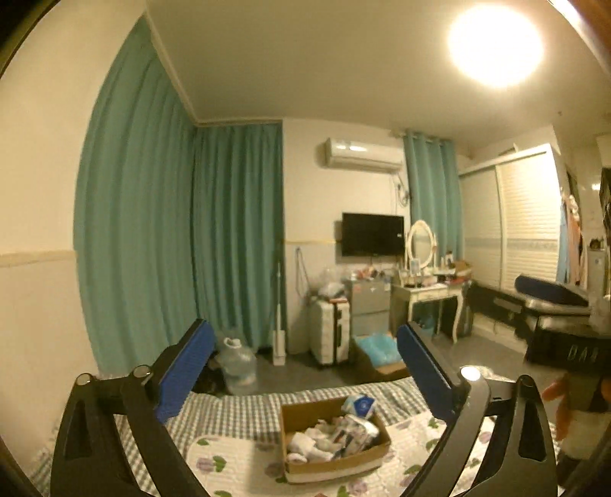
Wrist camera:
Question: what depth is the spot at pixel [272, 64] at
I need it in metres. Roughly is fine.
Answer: 1.3 metres

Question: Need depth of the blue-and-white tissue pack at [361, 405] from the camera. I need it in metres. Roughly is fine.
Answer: 0.5 metres

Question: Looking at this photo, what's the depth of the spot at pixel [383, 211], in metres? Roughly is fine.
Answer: 2.3 metres

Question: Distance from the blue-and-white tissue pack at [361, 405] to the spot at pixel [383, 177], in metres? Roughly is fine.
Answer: 2.4 metres

